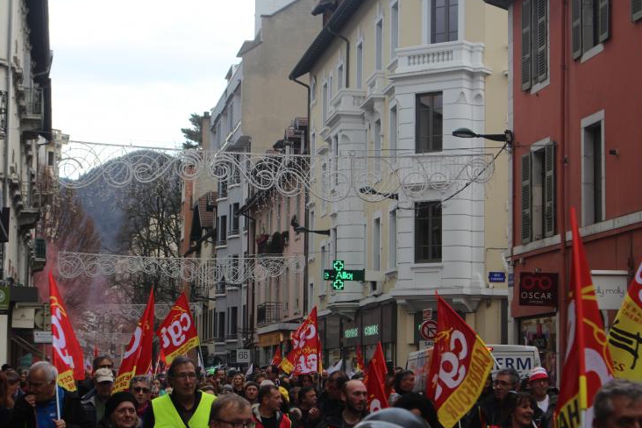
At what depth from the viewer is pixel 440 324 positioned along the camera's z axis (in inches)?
514

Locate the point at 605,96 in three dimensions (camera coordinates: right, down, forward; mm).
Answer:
(4808, -1978, 22526)

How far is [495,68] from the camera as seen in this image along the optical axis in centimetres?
3625

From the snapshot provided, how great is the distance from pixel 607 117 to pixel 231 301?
182 ft

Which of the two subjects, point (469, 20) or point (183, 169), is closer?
point (183, 169)

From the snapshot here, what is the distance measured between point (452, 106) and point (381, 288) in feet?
21.9

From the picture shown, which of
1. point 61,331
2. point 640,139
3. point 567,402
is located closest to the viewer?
point 567,402

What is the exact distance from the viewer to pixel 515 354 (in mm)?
21775

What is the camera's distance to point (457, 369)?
1218 centimetres

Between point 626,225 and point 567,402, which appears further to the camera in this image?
point 626,225

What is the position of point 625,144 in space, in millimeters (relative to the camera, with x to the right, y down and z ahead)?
(4917, -1125, 21505)

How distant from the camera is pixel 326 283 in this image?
4839cm

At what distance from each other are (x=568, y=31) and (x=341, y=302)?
68.8 feet

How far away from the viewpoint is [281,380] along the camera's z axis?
87.5 ft

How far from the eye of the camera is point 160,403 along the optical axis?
975 cm

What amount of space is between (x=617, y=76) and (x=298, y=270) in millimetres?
31665

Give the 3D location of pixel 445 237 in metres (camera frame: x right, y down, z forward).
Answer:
(3.38, 0.63, 36.02)

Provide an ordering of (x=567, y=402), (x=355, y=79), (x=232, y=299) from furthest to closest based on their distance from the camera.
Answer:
(x=232, y=299), (x=355, y=79), (x=567, y=402)

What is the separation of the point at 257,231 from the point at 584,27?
46154mm

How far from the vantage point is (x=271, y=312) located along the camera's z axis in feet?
201

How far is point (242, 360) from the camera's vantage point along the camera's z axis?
184 feet

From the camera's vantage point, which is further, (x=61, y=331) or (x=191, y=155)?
(x=191, y=155)

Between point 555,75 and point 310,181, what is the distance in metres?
5.43
